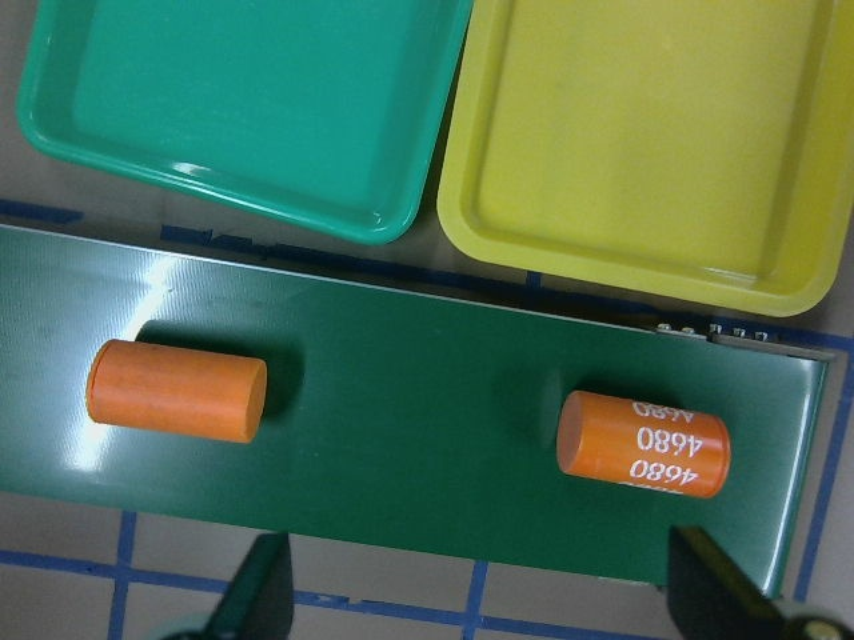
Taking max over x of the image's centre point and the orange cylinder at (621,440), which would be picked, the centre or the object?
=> the object
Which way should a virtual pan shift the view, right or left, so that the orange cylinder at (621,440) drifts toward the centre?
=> right
